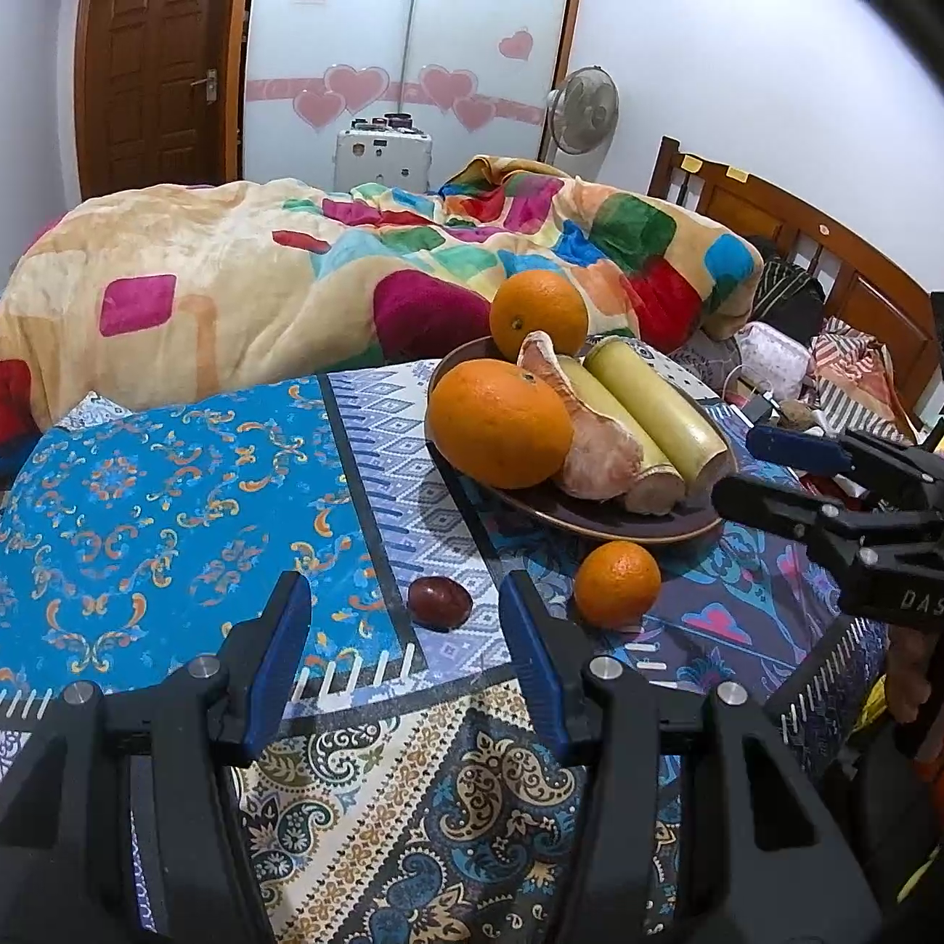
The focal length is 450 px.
Operator: What's the small dark fruit's width (cm)?
Robot: 2.6 cm
Operator: please estimate depth for the small dark fruit
Use cm.
Robot: 16.5 cm
Operator: What distance separates the wooden headboard from the camera (cm)?
Robot: 113.7 cm
Operator: How far is it from the wooden headboard at [681, 175] over to the small dark fruit at [439, 601] (cm)?
Robot: 178.6 cm
Operator: The dark brown plate or the multicolour blanket at [165, 293]: which one is nearer the camera?
Robot: the dark brown plate
